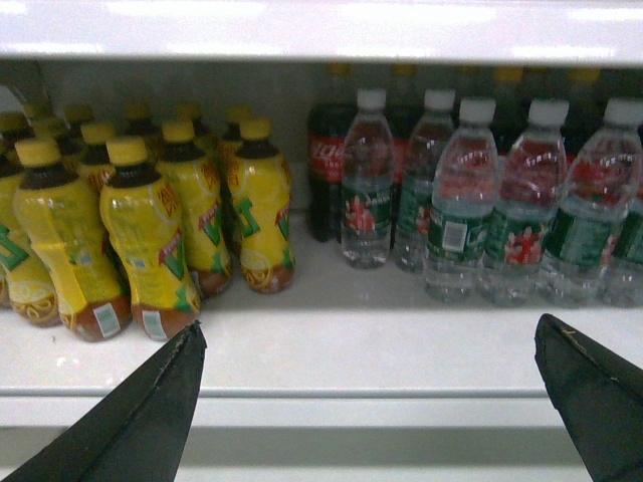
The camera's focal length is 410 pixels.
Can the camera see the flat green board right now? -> No
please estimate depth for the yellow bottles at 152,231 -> 34.9 cm
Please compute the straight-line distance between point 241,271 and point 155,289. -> 11.5 cm
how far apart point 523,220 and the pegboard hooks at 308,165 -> The camera can't see the pegboard hooks from here.
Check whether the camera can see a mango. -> No
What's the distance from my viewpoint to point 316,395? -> 36.7 cm
